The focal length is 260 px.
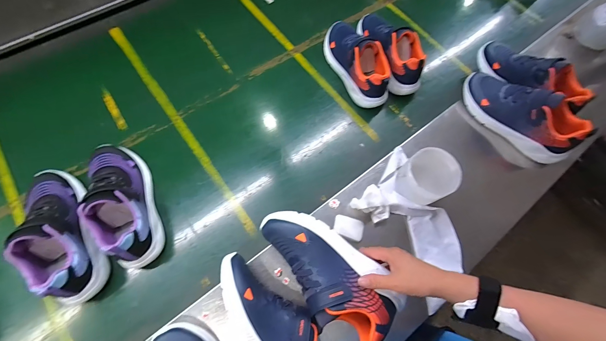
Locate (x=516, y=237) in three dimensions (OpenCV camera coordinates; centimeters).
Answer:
(101.7, 32.0, 125.6)

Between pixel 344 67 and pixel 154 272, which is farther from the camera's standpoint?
pixel 344 67

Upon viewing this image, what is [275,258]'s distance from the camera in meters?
0.484

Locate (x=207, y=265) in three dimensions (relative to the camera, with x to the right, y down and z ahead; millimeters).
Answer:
(-182, 179, 499)

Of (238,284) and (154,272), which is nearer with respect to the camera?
(238,284)

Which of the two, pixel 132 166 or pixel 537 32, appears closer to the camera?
pixel 132 166

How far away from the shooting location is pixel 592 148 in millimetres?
1214

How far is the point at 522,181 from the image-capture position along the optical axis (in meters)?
0.622

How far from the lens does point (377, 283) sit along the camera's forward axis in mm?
380

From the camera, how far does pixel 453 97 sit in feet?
2.103

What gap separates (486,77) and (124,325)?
0.876m

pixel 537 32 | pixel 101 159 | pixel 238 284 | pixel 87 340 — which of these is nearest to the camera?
pixel 238 284

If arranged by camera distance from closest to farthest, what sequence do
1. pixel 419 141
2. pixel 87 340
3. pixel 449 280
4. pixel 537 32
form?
pixel 449 280, pixel 87 340, pixel 419 141, pixel 537 32

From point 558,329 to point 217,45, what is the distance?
2.680 ft

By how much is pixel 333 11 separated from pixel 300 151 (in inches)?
21.88

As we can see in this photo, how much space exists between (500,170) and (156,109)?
2.768 feet

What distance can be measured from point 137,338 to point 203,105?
1.578 feet

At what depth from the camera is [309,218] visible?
0.422 meters

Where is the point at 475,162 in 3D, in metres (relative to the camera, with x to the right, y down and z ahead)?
(0.439, -0.022, 0.669)

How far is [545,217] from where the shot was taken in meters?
1.242

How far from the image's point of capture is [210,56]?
0.682m

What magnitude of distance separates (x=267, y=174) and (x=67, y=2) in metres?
0.692

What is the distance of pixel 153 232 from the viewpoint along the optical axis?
0.486 meters
